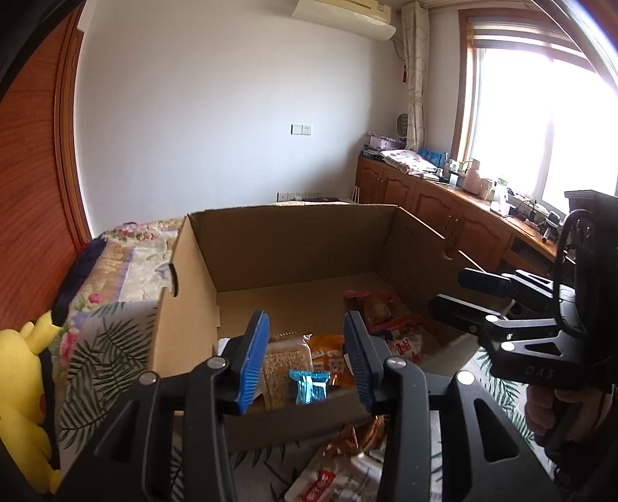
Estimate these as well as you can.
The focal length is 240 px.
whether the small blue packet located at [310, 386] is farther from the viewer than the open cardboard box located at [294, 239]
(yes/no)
No
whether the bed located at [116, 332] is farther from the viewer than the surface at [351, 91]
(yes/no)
No
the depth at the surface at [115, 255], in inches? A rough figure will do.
Roughly 28 in.
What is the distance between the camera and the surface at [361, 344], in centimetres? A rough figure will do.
About 9 cm.
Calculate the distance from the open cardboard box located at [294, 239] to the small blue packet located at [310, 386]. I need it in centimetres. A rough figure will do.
19 cm
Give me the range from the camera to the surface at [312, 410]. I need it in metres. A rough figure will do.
Close to 0.10 m.
